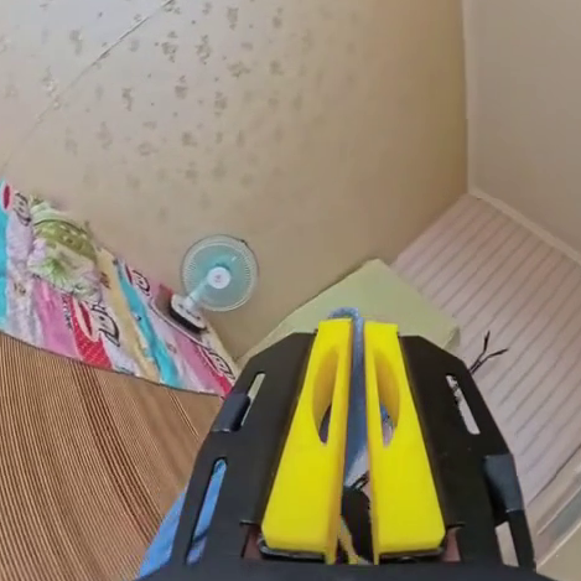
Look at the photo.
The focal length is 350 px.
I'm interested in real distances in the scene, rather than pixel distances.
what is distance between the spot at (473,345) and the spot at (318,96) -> 211 cm.
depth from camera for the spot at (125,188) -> 147 cm.
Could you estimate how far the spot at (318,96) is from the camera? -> 171 cm.
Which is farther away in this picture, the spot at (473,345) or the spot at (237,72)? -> The spot at (473,345).
